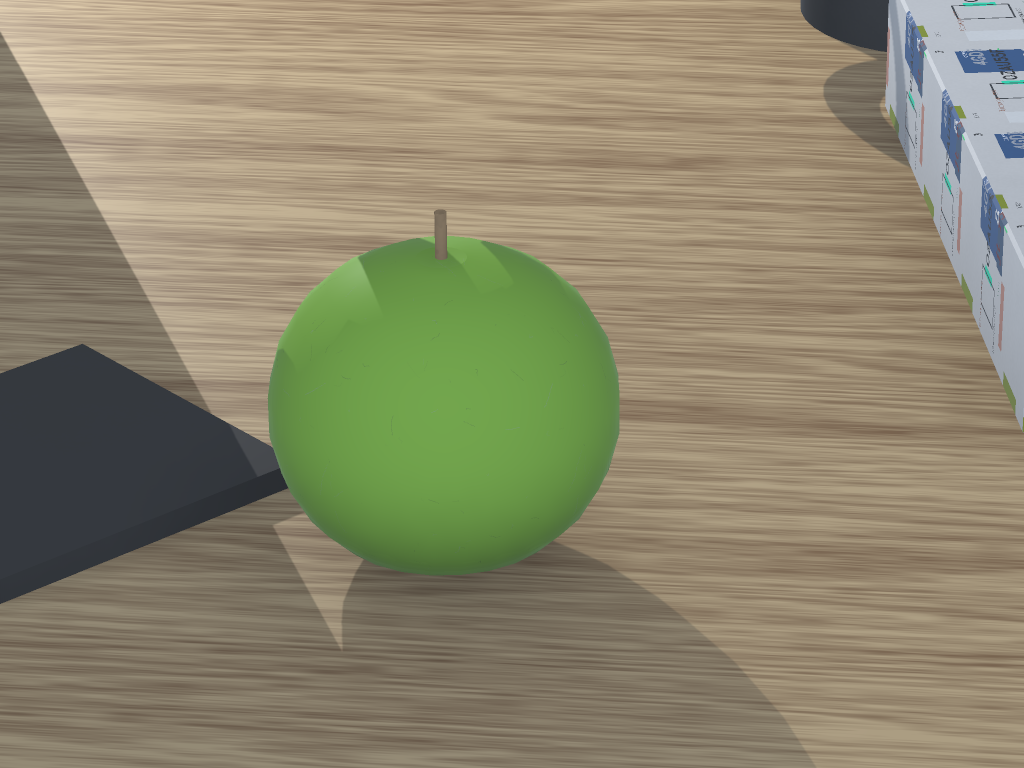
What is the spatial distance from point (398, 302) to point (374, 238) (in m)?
0.188

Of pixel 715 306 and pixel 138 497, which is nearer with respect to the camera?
pixel 138 497

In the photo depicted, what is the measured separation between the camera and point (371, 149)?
1.017 meters

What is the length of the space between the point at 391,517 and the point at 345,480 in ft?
0.039

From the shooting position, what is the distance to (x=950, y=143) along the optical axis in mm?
941

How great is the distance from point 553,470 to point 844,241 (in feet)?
0.664

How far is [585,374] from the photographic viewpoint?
0.785 m

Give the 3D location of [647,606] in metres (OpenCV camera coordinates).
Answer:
(0.028, 0.046, 0.798)

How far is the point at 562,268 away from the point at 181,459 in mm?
140

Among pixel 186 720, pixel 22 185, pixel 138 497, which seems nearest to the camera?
pixel 186 720

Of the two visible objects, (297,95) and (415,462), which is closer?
(415,462)

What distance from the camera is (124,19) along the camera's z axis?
3.623ft

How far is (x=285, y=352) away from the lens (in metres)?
0.793

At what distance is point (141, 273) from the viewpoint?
0.948m

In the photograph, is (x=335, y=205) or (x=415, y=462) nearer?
(x=415, y=462)

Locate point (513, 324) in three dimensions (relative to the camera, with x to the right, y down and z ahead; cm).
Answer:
(0.0, -1.2, 77.7)

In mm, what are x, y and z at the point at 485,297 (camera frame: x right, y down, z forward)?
(-5, -17, 780)

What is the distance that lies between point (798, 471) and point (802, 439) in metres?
0.016

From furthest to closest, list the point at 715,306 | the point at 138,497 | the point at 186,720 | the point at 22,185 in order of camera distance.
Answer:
the point at 22,185 > the point at 715,306 > the point at 138,497 > the point at 186,720

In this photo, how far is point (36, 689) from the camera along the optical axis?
2.527ft

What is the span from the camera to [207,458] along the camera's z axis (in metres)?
0.847

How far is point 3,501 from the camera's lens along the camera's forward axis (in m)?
0.830

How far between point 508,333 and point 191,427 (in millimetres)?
112
